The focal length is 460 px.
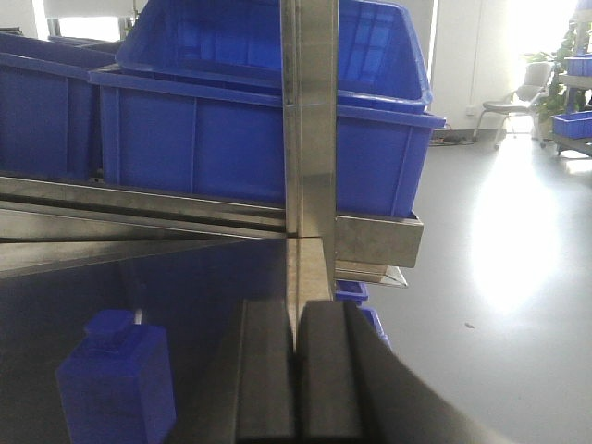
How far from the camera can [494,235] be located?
220.4cm

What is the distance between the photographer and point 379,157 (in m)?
0.61

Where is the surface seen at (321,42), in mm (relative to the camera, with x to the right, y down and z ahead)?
(26, -183, 507)

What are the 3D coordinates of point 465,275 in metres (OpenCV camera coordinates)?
(0.677, 0.272, 1.864)

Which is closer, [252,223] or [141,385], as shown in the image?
[141,385]

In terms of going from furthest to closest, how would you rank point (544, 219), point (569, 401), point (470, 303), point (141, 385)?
1. point (544, 219)
2. point (470, 303)
3. point (569, 401)
4. point (141, 385)

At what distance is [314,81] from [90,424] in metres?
0.40

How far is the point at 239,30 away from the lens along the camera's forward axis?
2.733ft

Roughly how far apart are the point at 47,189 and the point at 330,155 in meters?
0.37

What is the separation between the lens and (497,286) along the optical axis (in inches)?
69.88

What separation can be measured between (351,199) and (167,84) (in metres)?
0.28

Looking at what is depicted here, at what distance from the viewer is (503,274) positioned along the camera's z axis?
1864mm

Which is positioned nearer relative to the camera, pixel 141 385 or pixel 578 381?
pixel 141 385

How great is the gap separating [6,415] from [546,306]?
1.73 metres

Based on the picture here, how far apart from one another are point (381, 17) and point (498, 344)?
3.654 ft

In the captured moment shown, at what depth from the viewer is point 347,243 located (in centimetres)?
63.2

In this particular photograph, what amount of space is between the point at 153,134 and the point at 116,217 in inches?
4.71

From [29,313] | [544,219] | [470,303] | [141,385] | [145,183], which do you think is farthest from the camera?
[544,219]

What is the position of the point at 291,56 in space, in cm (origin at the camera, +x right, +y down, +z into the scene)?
(-0.7, -16.9, 51.5)

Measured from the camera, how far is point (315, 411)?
0.08m

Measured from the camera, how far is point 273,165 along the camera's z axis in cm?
62.5

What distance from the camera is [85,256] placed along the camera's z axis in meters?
0.54

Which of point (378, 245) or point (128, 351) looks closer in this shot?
point (128, 351)
